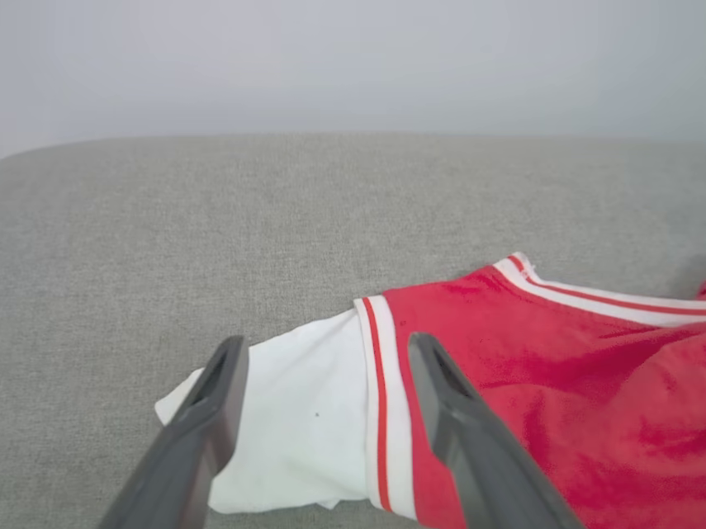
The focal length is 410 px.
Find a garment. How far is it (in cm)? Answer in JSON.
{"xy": [676, 403], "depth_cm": 16.4}
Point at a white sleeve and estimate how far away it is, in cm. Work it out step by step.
Pixel: (298, 460)
Opposite edges: (288, 332), (288, 507)
Size in pixels = 507 − 332 = 175 px
True size ≈ 8.5 cm
Distance = focal length × true size ÷ size in pixels = 410 × 8.5 ÷ 175 = 19.9 cm
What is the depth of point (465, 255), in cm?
26.6
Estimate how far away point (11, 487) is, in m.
0.186
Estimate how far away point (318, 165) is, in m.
0.319
